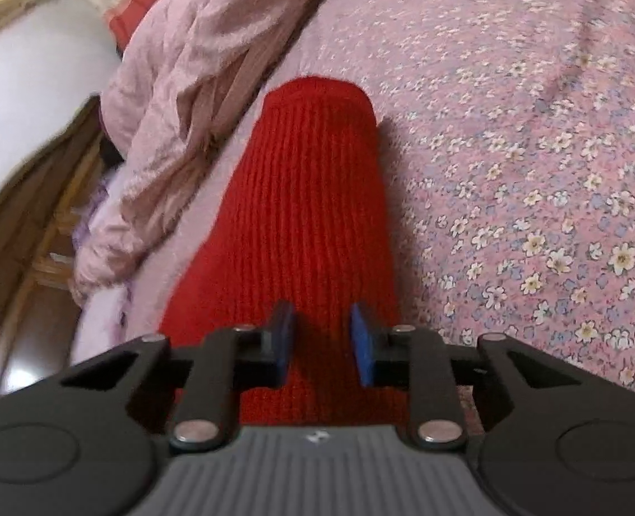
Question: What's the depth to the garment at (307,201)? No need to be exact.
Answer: ~207 mm

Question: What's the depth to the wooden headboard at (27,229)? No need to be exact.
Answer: ~1450 mm

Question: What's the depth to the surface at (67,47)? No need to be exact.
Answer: ~2118 mm

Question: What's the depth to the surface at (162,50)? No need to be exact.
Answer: ~1094 mm

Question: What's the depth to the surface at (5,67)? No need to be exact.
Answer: ~1718 mm

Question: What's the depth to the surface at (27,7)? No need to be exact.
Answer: ~1974 mm

